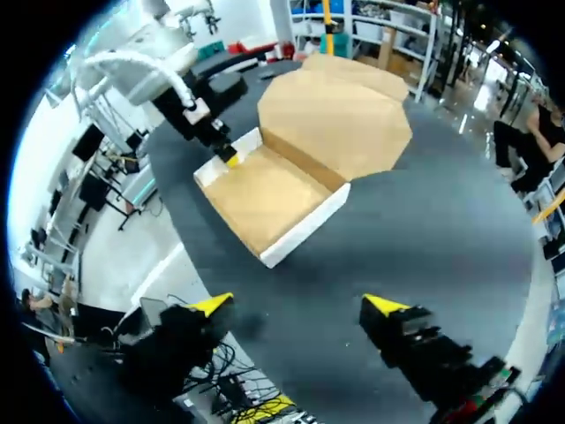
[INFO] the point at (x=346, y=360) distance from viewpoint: 17.5 centimeters
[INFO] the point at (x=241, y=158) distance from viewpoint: 31.3 centimeters
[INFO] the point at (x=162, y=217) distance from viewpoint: 125.7 centimeters
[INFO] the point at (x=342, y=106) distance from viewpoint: 21.6 centimeters
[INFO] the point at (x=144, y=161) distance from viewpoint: 112.9 centimeters
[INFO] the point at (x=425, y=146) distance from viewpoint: 29.8 centimeters
